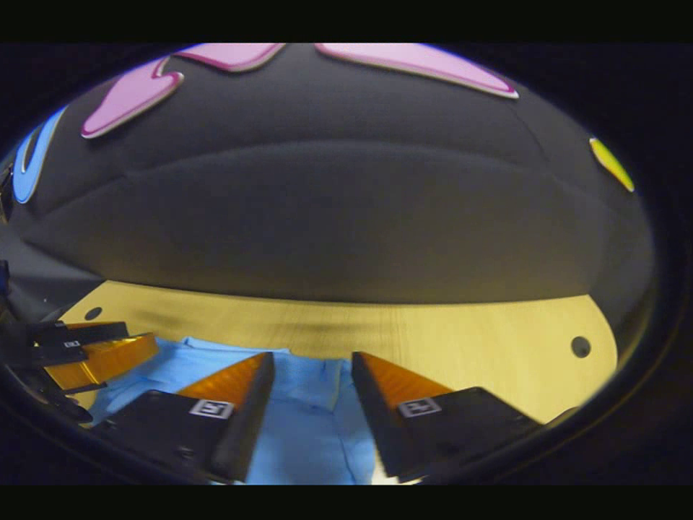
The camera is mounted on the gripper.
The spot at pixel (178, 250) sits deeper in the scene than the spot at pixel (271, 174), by 3 inches.
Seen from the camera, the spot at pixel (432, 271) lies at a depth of 10 inches.
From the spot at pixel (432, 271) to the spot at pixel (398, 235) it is 3 inches.
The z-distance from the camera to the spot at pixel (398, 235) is 9 inches.
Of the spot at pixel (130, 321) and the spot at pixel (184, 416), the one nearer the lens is the spot at pixel (184, 416).
